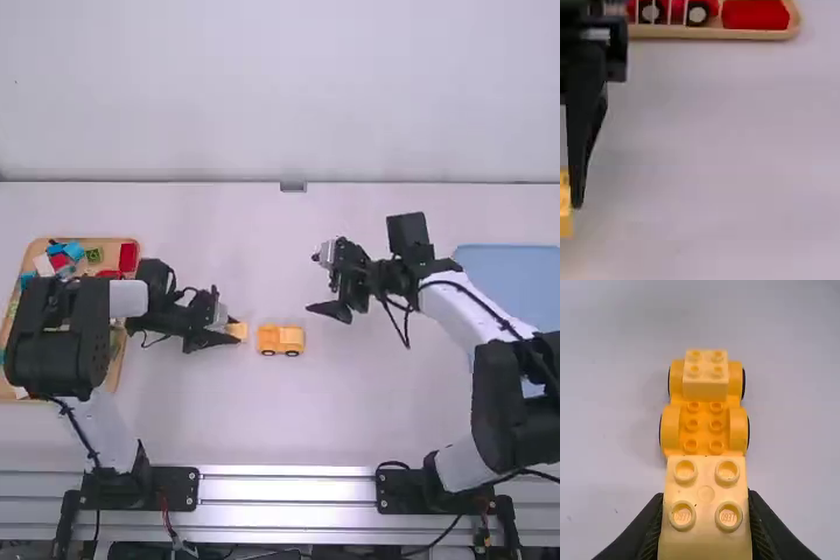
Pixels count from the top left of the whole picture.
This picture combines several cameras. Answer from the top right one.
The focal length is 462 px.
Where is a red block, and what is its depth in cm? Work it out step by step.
Pixel: (757, 17)
Endpoints: (722, 15), (790, 15)
Size in pixels = 790 - 722 = 68 px
Physical size ≈ 7.0 cm
Distance from the camera = focal length · physical size / size in pixels = 462 · 7.0 / 68 = 47.6 cm
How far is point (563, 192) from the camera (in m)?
0.259
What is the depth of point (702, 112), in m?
0.404
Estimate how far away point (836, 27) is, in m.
0.511
